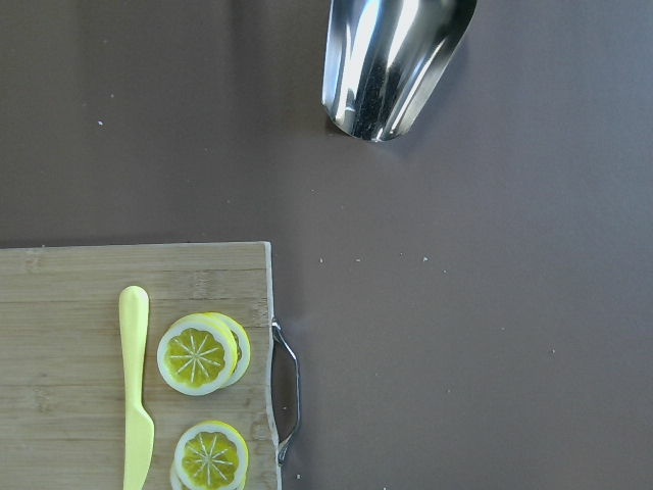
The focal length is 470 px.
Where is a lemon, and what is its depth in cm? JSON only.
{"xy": [211, 456], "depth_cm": 36.4}
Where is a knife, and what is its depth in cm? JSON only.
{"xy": [135, 301], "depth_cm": 35.8}
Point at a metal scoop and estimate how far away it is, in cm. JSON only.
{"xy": [391, 48], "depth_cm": 33.7}
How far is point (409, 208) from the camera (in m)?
0.368
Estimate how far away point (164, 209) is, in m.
0.377
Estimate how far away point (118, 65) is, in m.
0.372
